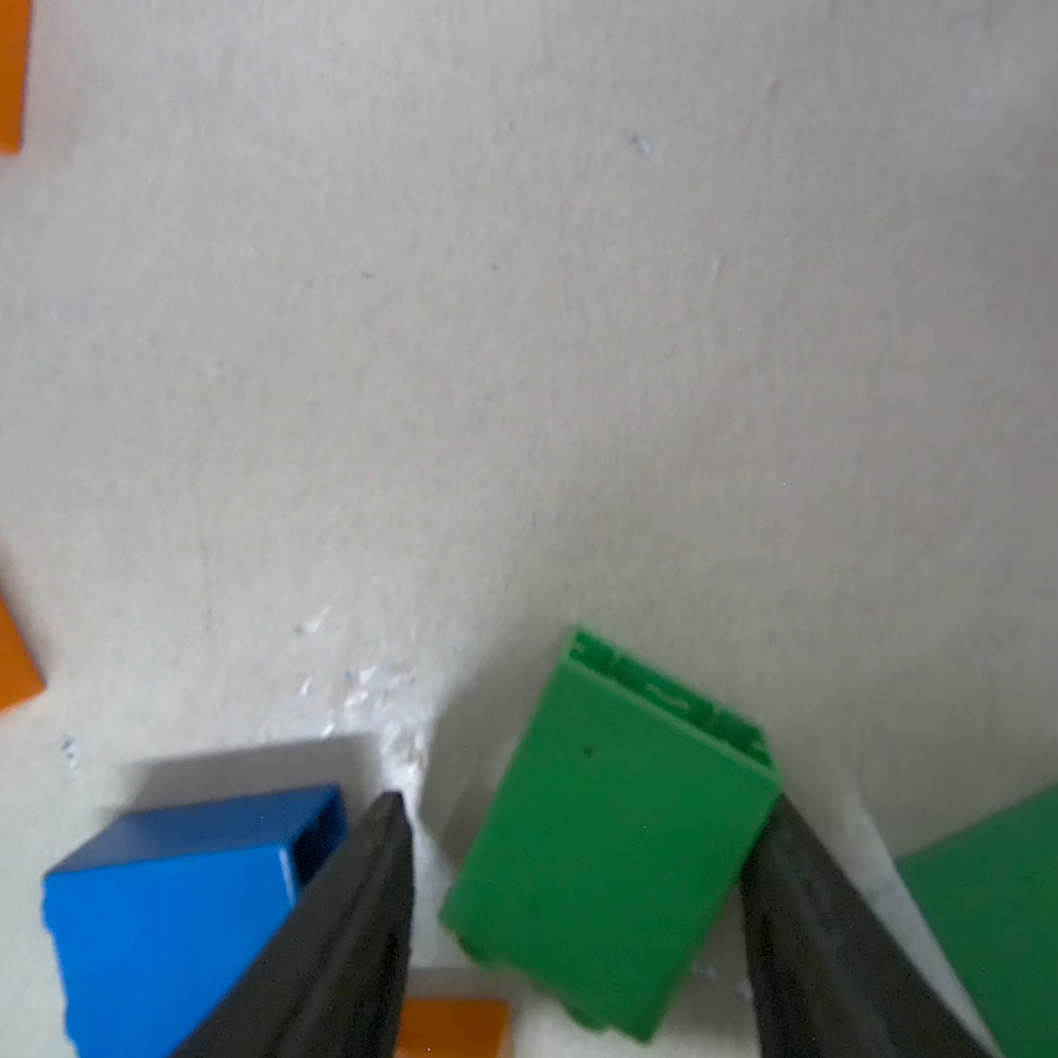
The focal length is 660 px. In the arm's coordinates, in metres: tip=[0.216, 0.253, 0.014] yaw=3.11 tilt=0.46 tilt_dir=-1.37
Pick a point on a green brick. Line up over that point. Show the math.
Green brick: at (614, 878)
Spot straight below the gripper: (581, 842)
Offset right in the picture: about 0.006 m
Offset up in the picture: about 0.001 m
Picture right, in the arm's axes = (cos(yaw), sin(yaw)) = (cos(3.11), sin(3.11)) = (-1.000, 0.032)
Picture up, in the arm's axes = (-sin(yaw), cos(yaw)) = (-0.032, -1.000)
Move = offset right * picture right + offset up * picture up = 0.006 * (-1.000, 0.032) + 0.001 * (-0.032, -1.000) = (-0.006, -0.001) m
Target = tip + move = (0.216, 0.253) + (-0.006, -0.001) = (0.210, 0.252) m
Distance to move = sqrt((-0.006)^2 + (-0.001)^2) = 0.006 m
Lined up before the move (within 0.02 m)? 0.006 < 0.02, so yes
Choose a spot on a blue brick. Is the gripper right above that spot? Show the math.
Blue brick: at (177, 902)
Spot straight below the gripper: (581, 842)
Offset right in the picture: about -0.056 m
Offset up in the picture: about -0.007 m
Picture right, in the arm's axes = (cos(yaw), sin(yaw)) = (cos(3.11), sin(3.11)) = (-1.000, 0.032)
Picture up, in the arm's axes = (-sin(yaw), cos(yaw)) = (-0.032, -1.000)
Move = offset right * picture right + offset up * picture up = -0.056 * (-1.000, 0.032) + (-0.007) * (-0.032, -1.000) = (0.056, 0.005) m
Target = tip + move = (0.216, 0.253) + (0.056, 0.005) = (0.272, 0.258) m
Distance to move = sqrt(0.056^2 + 0.005^2) = 0.056 m
Lined up (within 0.02 m)? 0.056 >= 0.02, so no
